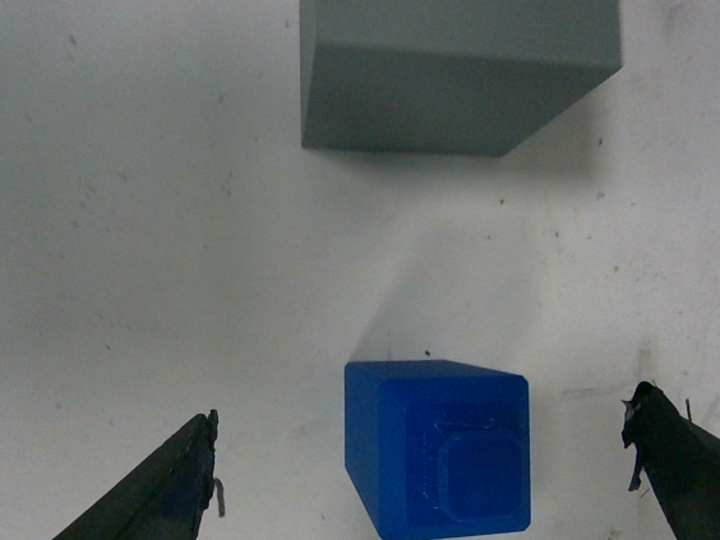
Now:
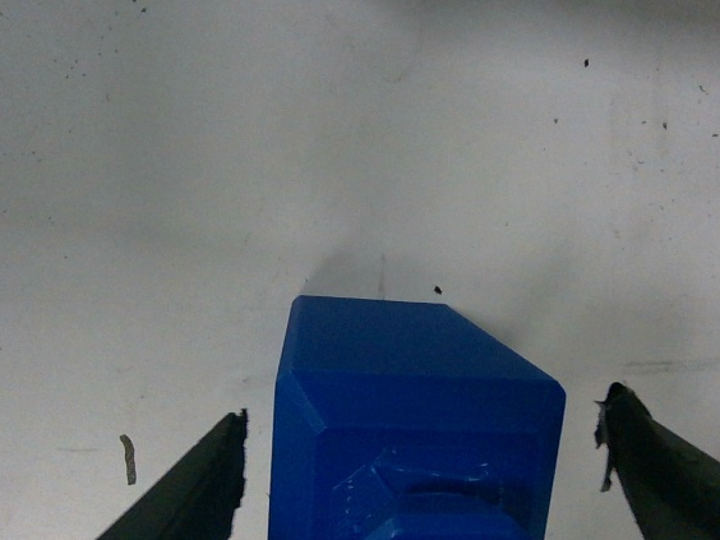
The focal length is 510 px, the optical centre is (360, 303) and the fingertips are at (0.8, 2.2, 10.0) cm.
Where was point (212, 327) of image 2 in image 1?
[277, 392]
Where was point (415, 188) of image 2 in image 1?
[406, 287]
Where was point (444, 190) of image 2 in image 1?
[425, 287]
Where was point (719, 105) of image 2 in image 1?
[588, 219]
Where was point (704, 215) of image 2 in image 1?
[592, 287]
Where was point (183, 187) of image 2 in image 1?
[254, 298]
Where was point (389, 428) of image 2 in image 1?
[440, 403]
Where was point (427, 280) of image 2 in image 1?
[419, 347]
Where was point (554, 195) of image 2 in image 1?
[495, 284]
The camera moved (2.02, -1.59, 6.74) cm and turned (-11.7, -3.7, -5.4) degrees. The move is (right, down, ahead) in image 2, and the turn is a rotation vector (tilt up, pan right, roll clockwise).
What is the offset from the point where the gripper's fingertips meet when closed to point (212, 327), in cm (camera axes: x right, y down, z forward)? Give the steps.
Same point in image 1: (277, 392)
Lens distortion: small
With the camera's turn undone = (277, 392) rotated by (11.7, 3.7, 5.4) degrees = (308, 280)
Disparity in x = 308 - 212 = 96 px
Pixels from centre = 308 - 360 = -52 px
Depth = (focal length · move right - pixels from centre · move ahead) / disparity = (510 · 2.02 - (-52) · 6.74) / 96 = (1030.2 - (-350.48)) / 96 = 1380.68 / 96 = 14.4 cm
Right of the camera = (x - centre x) · depth / focal length = (212 - 360) · 14.4 / 510 = -4.2 cm
Down from the camera = (y - centre y) · depth / focal length = (327 - 303) · 14.4 / 510 = 0.7 cm
Offset = (right, down, depth) - fingertips = (-4.2, 0.7, 14.4) - (0.8, 2.2, 10.0) = (-5.0, -1.5, 4.4) cm
Between the fingers? no
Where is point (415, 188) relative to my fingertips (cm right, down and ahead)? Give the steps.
Same point in image 1: (406, 287)
Lens distortion: small
With the camera's turn undone = (406, 287) rotated by (11.7, 3.7, 5.4) degrees = (448, 186)
Disparity in x = 448 - 415 = 33 px
Pixels from centre = 448 - 360 = 88 px
Depth = (focal length · move right - pixels from centre · move ahead) / disparity = (510 · 2.02 - 88 · 6.74) / 33 = (1030.2 - 593.12) / 33 = 437.08 / 33 = 13.2 cm
Right of the camera = (x - centre x) · depth / focal length = (415 - 360) · 13.2 / 510 = 1.4 cm
Down from the camera = (y - centre y) · depth / focal length = (188 - 303) · 13.2 / 510 = -3.0 cm
Offset = (right, down, depth) - fingertips = (1.4, -3.0, 13.2) - (0.8, 2.2, 10.0) = (0.6, -5.2, 3.2) cm
Between the fingers? no
